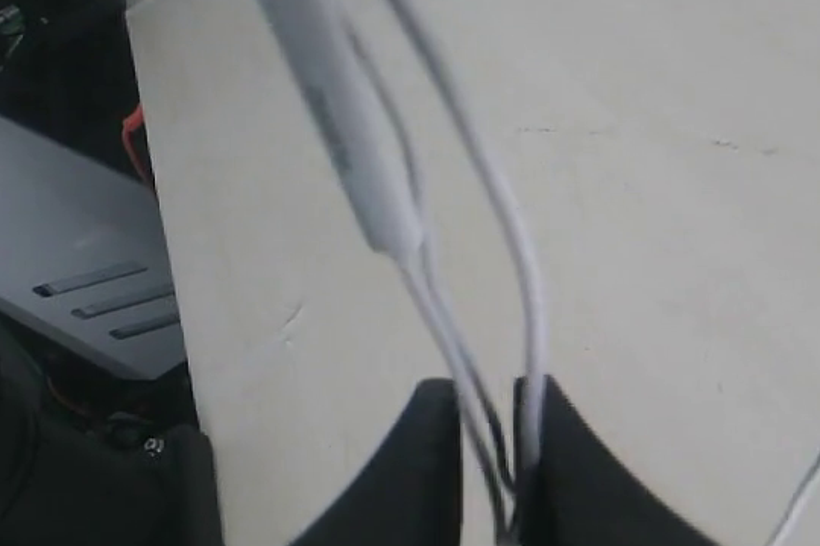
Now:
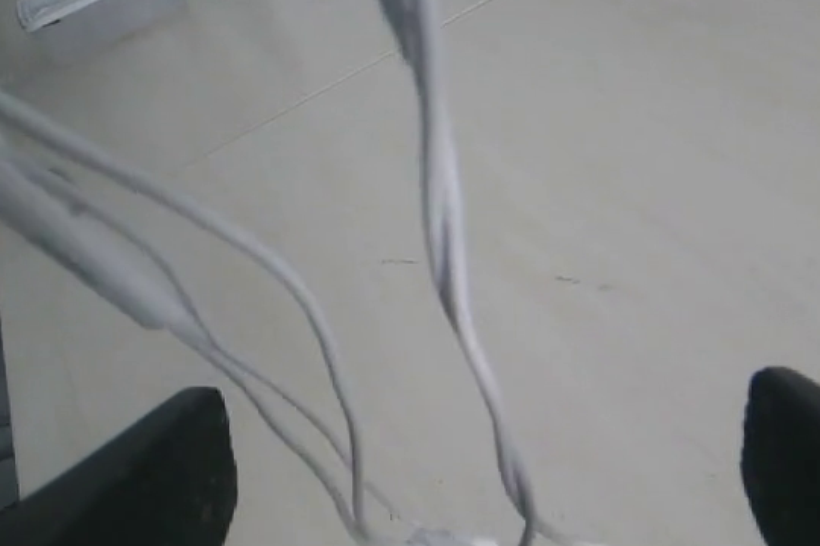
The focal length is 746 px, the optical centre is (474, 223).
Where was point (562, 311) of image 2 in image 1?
[717, 179]
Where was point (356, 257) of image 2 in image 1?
[490, 126]
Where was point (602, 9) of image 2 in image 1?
out of view
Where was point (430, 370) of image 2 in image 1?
[571, 240]
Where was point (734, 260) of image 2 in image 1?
out of view
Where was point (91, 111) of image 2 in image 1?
out of view
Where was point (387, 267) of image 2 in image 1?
[523, 136]
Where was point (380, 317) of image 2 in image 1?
[517, 187]
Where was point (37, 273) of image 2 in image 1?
[186, 148]
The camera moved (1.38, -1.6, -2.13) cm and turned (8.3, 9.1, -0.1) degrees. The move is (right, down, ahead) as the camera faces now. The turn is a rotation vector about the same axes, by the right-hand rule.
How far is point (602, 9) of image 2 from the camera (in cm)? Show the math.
In image 1: out of view, so can't triangulate
Estimated depth ≈ 69.6 cm
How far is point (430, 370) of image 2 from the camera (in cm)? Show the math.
In image 1: (571, 240)
Lens distortion: small
Corrected for the turn = (571, 240) rotated by (-8.3, -9.1, 0.1) degrees = (452, 349)
Parallax in x = 452 − 430 = 22 px
Pixels from centre = 452 − 474 = -22 px
Depth = (focal length × move right − pixels from centre × move ahead) / parallax = (746 × 1.38 − (-22) × (-2.13)) / 22 = (1029.48 − 46.86) / 22 = 982.62 / 22 = 44.7 cm
